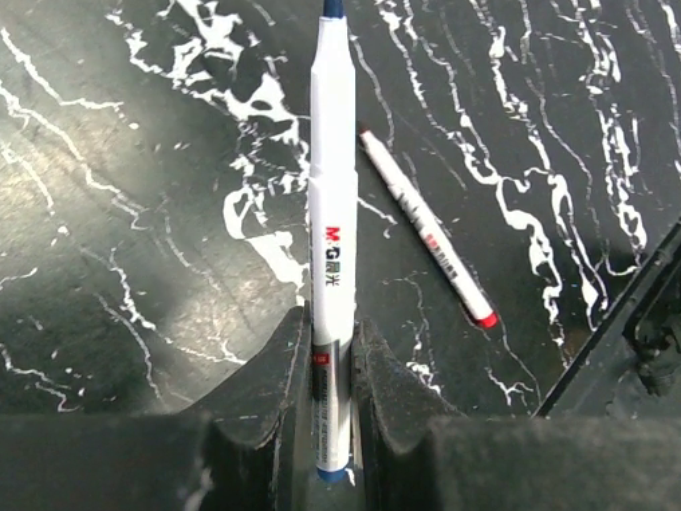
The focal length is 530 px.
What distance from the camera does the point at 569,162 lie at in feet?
1.152

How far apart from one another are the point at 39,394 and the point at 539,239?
0.282 m

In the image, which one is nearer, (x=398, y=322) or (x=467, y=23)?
(x=398, y=322)

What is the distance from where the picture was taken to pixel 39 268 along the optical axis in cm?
18.3

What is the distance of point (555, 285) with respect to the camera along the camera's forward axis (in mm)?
339

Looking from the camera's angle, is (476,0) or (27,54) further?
(476,0)

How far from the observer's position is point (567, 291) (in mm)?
346

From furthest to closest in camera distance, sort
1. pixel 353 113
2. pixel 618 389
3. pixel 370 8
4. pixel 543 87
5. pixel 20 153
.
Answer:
pixel 618 389
pixel 543 87
pixel 370 8
pixel 20 153
pixel 353 113

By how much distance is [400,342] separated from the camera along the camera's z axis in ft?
0.882

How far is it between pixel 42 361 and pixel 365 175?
0.525 ft

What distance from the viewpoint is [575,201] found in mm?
354

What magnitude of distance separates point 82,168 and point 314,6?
0.431 feet

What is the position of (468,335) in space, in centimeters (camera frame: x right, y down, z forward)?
(7.2, 4.5, 29.5)

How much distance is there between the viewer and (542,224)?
334 mm

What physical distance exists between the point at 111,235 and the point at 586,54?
0.337 meters

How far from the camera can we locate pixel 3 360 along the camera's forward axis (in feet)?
0.579

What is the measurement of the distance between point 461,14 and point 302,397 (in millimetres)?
270

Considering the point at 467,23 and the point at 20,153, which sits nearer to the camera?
the point at 20,153

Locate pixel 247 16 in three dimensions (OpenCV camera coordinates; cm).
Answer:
(-4.1, -10.4, 22.9)

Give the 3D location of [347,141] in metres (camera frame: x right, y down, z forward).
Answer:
(0.001, -0.022, 0.100)

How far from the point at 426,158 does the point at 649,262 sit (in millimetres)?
234

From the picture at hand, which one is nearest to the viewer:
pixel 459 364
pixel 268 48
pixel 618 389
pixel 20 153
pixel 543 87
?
pixel 20 153

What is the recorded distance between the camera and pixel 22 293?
7.10 inches
